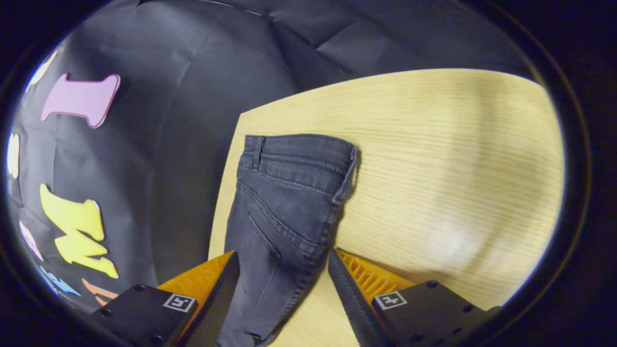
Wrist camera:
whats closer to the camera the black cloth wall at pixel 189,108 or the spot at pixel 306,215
The spot at pixel 306,215.

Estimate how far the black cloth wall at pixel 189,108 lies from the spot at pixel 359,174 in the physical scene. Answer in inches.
19.5 inches.

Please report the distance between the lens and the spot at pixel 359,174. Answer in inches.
5.5 inches.

